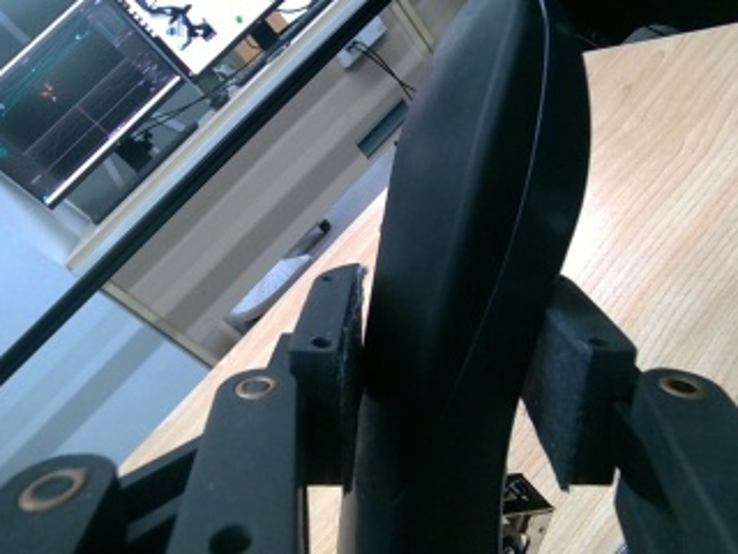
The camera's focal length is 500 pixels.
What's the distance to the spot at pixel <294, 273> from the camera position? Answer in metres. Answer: 2.044
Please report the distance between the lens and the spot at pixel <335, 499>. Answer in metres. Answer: 0.320
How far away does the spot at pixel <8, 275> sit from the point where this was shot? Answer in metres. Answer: 1.287
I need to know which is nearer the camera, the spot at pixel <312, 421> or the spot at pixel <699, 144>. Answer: spot at pixel <312, 421>
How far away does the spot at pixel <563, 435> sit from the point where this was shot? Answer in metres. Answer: 0.079
